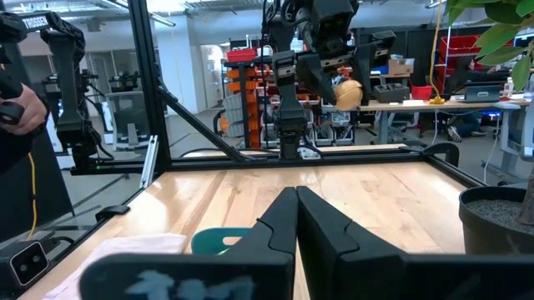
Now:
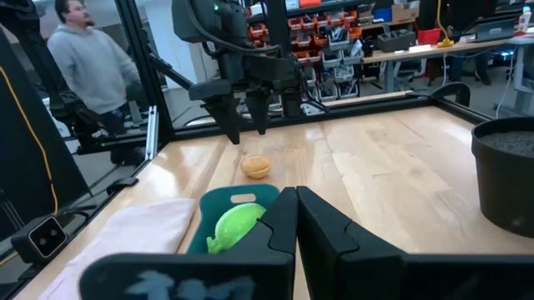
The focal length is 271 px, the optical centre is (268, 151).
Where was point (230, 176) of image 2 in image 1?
[223, 214]
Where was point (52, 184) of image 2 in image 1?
[35, 199]
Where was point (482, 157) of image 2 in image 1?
[468, 223]
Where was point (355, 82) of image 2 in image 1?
[350, 127]
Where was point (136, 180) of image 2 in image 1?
[128, 208]
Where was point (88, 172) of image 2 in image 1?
[74, 191]
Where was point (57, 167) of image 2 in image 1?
[43, 182]
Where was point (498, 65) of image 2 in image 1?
[486, 124]
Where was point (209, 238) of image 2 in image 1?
hidden
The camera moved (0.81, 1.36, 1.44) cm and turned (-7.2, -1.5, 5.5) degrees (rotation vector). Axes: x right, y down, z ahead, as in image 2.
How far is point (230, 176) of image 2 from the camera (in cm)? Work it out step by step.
Match in image 1: (223, 214)
Lens distortion: small
Without the rotation = (223, 214) rotated by (7.2, 1.5, -5.5) degrees = (236, 182)
Disparity in x = 236 − 230 = 6 px, too small to triangulate
Estimated depth ≈ 51.8 cm
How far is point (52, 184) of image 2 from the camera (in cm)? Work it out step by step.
Match in image 1: (35, 199)
Lens distortion: small
Without the rotation = (35, 199) rotated by (7.2, 1.5, -5.5) degrees = (55, 185)
Disparity in x = 55 − 52 = 3 px, too small to triangulate
Estimated depth ≈ 220.1 cm
